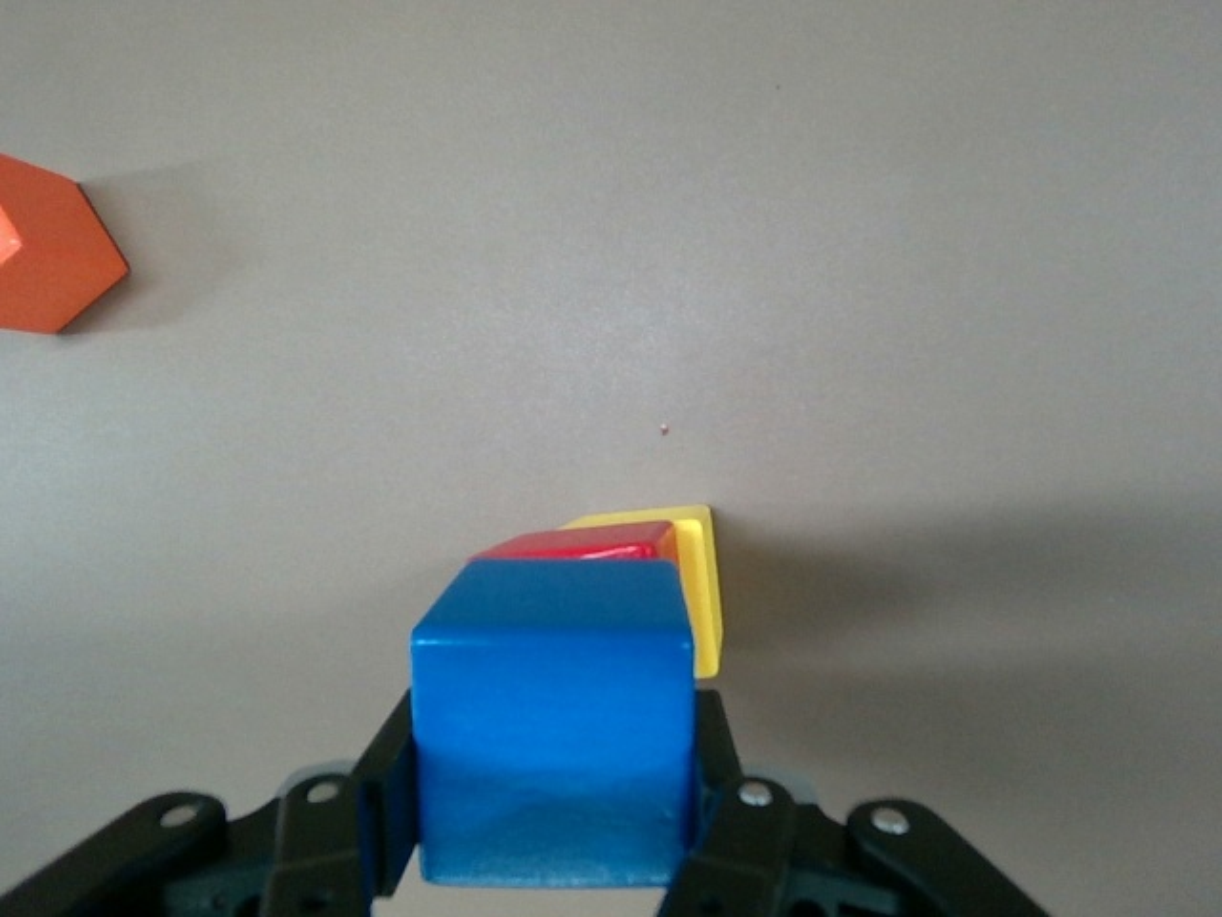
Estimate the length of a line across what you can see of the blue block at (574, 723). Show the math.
Physical size ≈ 5.1 cm
Edges: (415, 723), (694, 723)
Apparent size = 694 - 415 = 279 px
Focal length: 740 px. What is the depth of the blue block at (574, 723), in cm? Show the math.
Depth = focal length × physical size / apparent size = 740 × 5.1 / 279 = 13.5 cm
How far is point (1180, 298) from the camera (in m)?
0.239
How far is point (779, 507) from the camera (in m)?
0.266
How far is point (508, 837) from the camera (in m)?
0.134
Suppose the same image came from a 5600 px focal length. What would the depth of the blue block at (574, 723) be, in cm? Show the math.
Depth = focal length × physical size / apparent size = 5600 × 5.1 / 279 = 102.4 cm
